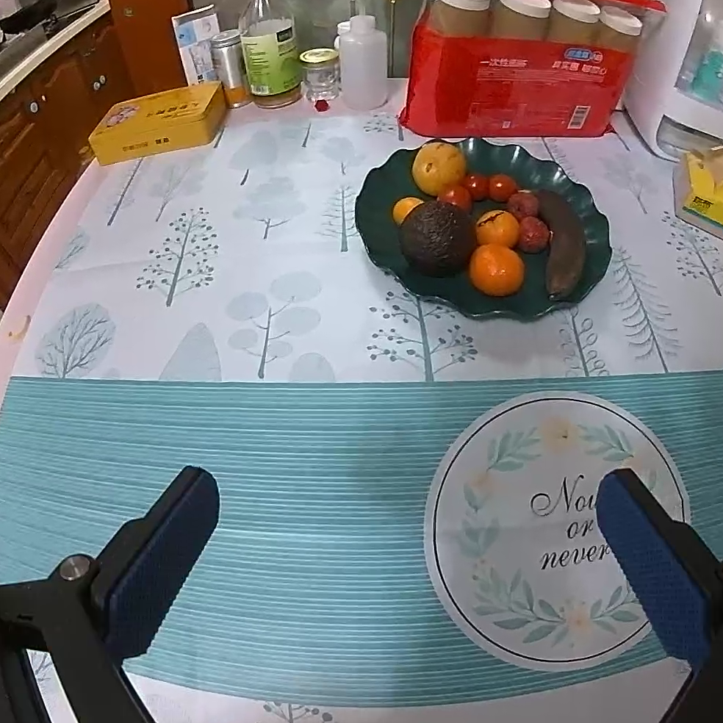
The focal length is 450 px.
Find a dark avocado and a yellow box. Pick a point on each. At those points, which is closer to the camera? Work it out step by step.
Dark avocado: at (435, 232), depth ≈ 34.1 cm
Yellow box: at (186, 116), depth ≈ 46.0 cm
Depths: 34.1 < 46.0
Closer: dark avocado
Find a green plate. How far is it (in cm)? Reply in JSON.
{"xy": [390, 183], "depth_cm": 42.5}
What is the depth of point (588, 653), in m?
0.227
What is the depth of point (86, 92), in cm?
121.2
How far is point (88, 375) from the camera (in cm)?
32.3
